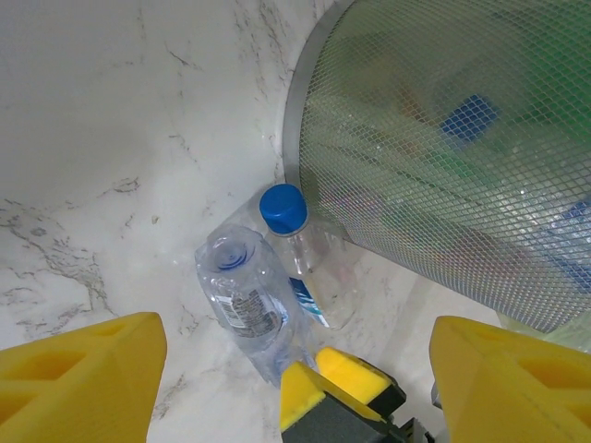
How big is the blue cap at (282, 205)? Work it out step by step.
Physical size ~ 3.4 cm
Edges: (274, 185), (292, 231)
Apparent size = sqrt((292 - 274)**2 + (231 - 185)**2) = 49 px
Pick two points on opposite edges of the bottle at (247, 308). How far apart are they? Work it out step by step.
Physical size ~ 5.3 cm
Edges: (220, 322), (291, 286)
Apparent size = sqrt((291 - 220)**2 + (322 - 286)**2) = 80 px
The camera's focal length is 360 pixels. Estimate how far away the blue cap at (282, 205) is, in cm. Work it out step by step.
Distance = focal length * physical size / apparent size = 360 * 3.4 / 49 = 25.0 cm
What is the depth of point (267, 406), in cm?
38.3
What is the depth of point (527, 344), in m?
0.074
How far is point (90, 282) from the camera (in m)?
0.184
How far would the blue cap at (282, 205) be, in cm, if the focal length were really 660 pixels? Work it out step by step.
Distance = focal length * physical size / apparent size = 660 * 3.4 / 49 = 45.8 cm
